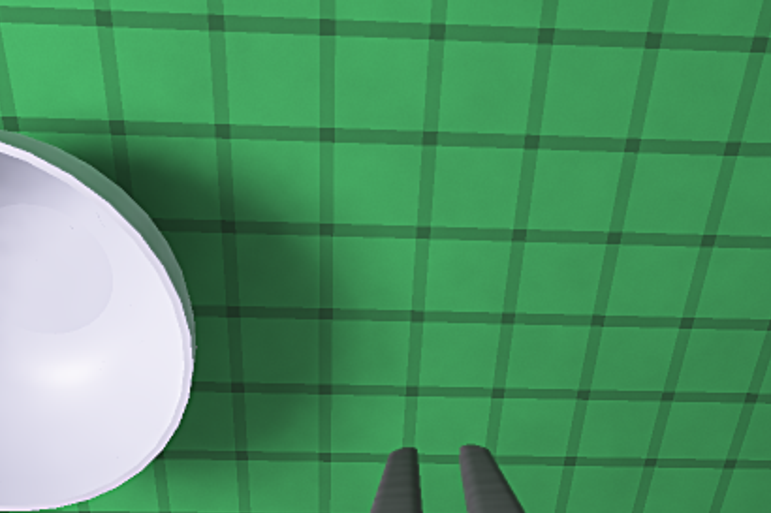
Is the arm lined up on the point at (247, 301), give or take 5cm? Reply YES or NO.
NO
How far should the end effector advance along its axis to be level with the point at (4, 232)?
The point at (4, 232): 12.9cm.
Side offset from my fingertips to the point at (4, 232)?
It's 16.5cm left.
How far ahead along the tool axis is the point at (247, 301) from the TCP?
I'd say 13.3cm.
